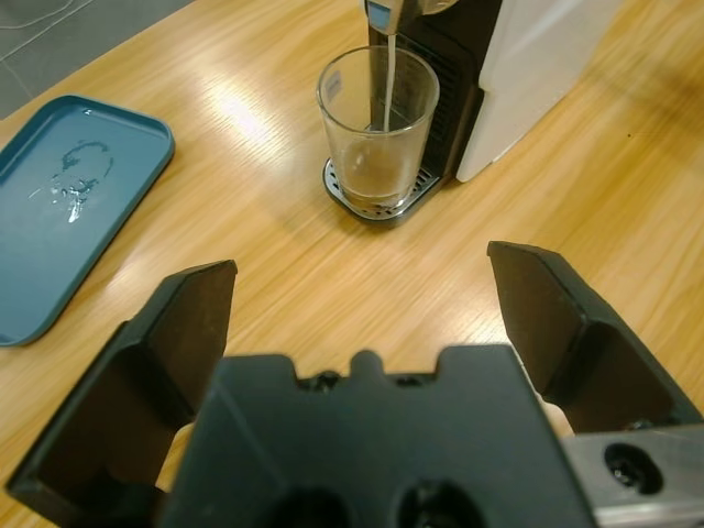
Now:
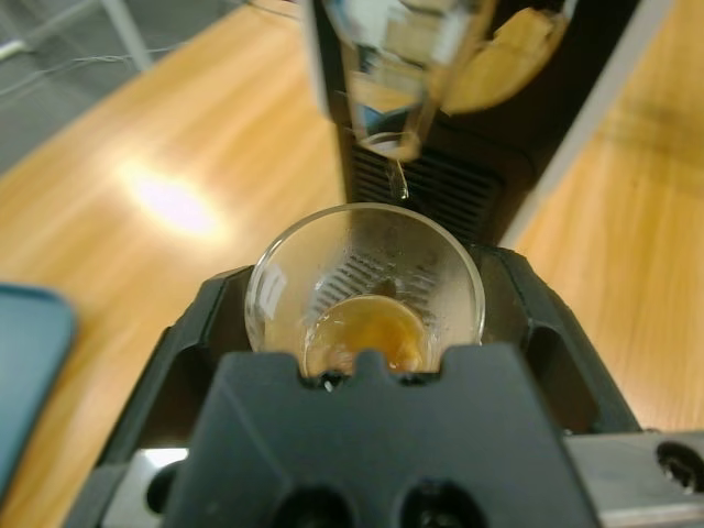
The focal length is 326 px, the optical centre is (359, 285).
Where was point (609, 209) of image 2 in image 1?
[595, 151]
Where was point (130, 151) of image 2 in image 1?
[225, 33]
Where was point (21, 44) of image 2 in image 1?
out of view
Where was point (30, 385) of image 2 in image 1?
[140, 180]
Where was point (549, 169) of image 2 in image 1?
[483, 64]
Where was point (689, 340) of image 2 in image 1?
[611, 257]
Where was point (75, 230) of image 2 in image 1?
[179, 86]
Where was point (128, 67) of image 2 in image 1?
out of view
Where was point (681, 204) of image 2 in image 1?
[663, 160]
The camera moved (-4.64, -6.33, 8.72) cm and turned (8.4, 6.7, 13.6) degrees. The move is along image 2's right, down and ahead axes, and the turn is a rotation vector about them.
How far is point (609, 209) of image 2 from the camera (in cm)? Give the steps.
In image 1: (595, 151)
Lens distortion: small
With the camera's turn undone = (595, 151) rotated by (-8.4, -6.7, -13.6) degrees = (503, 170)
Shift in x = 503 - 609 = -106 px
Pixels from centre = 503 - 359 = 144 px
Depth = (focal length * move right - pixels from centre * move ahead) / shift = (326 * (-4.64) - 144 * 8.72) / (-106) = (-1512.64 - 1255.68) / (-106) = -2768.32 / (-106) = 26.1 cm
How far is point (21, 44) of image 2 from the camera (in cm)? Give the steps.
In image 1: out of view, so can't triangulate
Estimated depth ~ 182.0 cm
